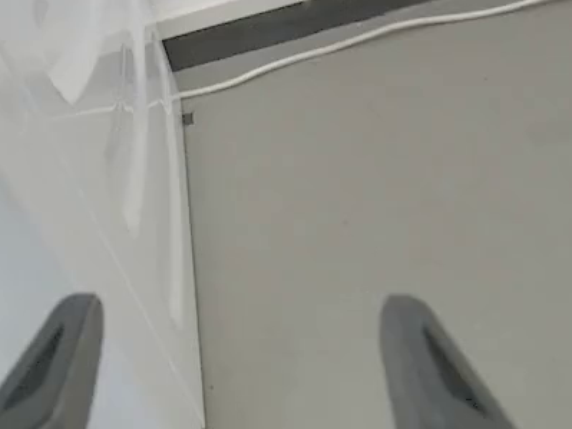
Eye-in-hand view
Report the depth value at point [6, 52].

27.9 cm

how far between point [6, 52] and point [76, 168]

7.2 cm

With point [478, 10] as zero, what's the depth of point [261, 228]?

-14.6 cm

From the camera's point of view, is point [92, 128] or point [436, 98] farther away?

Point [436, 98]

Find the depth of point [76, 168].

33.6 cm

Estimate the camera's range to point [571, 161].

63.2 cm

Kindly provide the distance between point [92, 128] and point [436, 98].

42.1 cm

